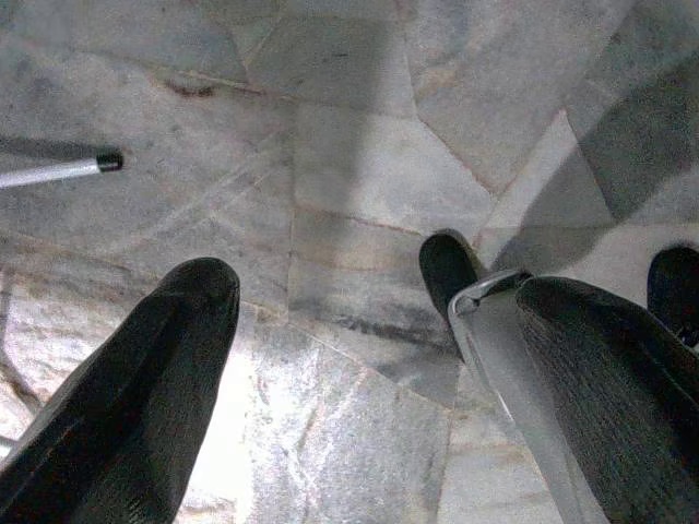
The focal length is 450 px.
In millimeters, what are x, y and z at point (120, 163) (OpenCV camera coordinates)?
(-346, -147, 657)

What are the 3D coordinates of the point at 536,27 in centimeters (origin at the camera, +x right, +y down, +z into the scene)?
(25.2, -31.9, 59.7)

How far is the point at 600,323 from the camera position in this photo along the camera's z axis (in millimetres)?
72

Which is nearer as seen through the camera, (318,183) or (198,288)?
(198,288)

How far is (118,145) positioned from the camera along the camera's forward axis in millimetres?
666

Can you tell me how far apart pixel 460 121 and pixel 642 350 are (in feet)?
1.97

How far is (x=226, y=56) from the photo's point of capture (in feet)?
2.12

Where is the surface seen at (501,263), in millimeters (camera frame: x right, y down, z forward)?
(210, 3, 619)

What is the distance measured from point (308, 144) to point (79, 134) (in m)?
0.36

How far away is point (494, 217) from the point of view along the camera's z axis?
617 millimetres

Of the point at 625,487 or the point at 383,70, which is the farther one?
the point at 383,70

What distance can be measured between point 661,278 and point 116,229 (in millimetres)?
783

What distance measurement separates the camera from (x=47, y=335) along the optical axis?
68.9 cm

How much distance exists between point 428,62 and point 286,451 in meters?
0.60

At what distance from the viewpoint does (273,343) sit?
0.66 metres

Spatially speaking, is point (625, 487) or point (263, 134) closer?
point (625, 487)

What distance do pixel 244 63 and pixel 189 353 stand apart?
662 mm

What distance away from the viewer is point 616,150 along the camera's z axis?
1.947 feet

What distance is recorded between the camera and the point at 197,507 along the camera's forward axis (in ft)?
2.23

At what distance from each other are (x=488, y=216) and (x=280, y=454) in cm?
46.6

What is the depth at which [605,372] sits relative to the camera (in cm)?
7.1
